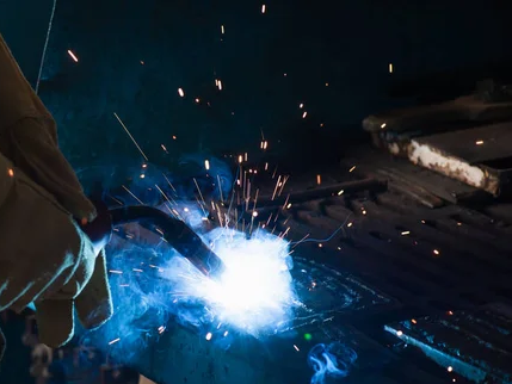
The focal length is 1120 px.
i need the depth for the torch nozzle 4.3 ft
